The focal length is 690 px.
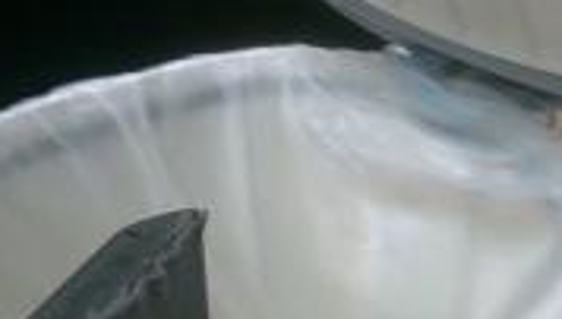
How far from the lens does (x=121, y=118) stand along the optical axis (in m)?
0.276

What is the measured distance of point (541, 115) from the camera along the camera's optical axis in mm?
235

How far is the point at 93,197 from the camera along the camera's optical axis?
274 mm

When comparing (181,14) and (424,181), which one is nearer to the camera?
(424,181)

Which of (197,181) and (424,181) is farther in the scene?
(197,181)

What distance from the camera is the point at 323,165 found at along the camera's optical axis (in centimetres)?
28.9

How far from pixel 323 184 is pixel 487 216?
78mm

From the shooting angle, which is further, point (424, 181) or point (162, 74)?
point (162, 74)

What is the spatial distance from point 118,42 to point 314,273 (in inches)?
9.92

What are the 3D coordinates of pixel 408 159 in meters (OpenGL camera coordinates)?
(0.050, 0.000, -0.263)

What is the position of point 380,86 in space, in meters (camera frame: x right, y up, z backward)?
(0.041, 0.030, -0.281)

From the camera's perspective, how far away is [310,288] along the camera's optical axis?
0.304 m

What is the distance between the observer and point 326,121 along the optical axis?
0.291 m

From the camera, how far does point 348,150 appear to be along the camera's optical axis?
0.283m

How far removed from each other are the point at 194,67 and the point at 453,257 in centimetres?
13.0

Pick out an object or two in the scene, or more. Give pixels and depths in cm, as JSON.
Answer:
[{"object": "bag-lined bin", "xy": [345, 232], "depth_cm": 28.6}]

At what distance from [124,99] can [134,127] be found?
0.011 metres

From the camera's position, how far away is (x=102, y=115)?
27.2 cm
